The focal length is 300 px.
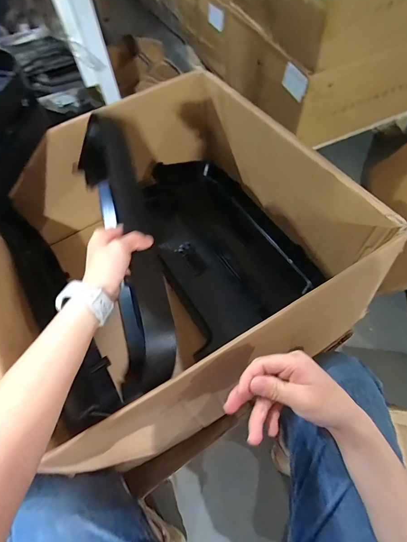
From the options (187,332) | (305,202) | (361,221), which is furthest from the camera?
(187,332)

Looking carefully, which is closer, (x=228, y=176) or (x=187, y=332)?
(x=187, y=332)

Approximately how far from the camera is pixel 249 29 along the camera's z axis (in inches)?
39.81

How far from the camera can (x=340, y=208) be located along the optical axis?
50.9 centimetres

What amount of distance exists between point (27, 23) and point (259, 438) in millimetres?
2522

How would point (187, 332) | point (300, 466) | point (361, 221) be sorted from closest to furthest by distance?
point (300, 466) < point (361, 221) < point (187, 332)

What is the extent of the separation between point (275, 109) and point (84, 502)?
117.8 cm

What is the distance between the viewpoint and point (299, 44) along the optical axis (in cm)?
91.2

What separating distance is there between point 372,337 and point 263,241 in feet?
1.56

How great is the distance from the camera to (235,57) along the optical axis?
1.14m

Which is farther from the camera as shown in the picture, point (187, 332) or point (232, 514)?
point (232, 514)

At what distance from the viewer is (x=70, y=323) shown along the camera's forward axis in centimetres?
30.6

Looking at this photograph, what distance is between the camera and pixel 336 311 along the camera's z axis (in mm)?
522

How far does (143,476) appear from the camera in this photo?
0.56 metres

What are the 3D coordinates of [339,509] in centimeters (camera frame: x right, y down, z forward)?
(15.6, 27.3, 34.7)

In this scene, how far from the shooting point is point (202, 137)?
0.79 m

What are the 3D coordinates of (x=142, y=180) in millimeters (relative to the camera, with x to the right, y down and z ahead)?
(-153, -230, 769)

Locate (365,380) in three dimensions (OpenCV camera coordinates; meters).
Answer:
(0.218, 0.148, 0.409)

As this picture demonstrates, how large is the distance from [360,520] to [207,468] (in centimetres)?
52.7

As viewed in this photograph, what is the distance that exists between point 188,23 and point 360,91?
2.955 feet

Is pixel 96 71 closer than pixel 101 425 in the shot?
No

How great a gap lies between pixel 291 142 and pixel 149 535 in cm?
63.7

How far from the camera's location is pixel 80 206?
675 millimetres
